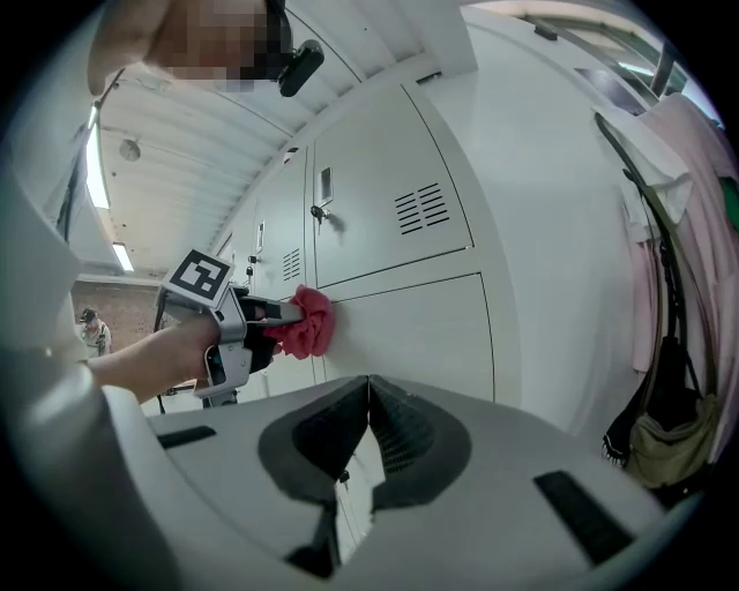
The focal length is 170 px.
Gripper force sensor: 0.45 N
<question>Check whether the surface at (450,426) lies at a greater depth than the surface at (454,309). (Y/N)</question>
<answer>N</answer>
<question>What's the distance to the surface at (412,388) from the camera position?</question>
<answer>87 millimeters</answer>
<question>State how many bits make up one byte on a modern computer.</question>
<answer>Eight bits</answer>
<question>How much farther than the surface at (452,397) is the surface at (506,387) from the camera?</question>
<answer>76 millimeters</answer>
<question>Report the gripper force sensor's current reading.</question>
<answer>The gripper force sensor reads 0.45 N.</answer>
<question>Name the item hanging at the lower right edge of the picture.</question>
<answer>An olive-green bag</answer>
<question>If you measured from the camera, would the surface at (288,247) or the cloth at (310,322) be closer?</question>
<answer>the cloth at (310,322)</answer>
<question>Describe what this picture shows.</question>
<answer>A person uses a hand-held gripper to press a reddish cloth against pale metal lockers, with another gripper in the foreground and clothes and bags hanging on the right.</answer>
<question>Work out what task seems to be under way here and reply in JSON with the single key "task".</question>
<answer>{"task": "wiping the locker doors with a cloth"}</answer>
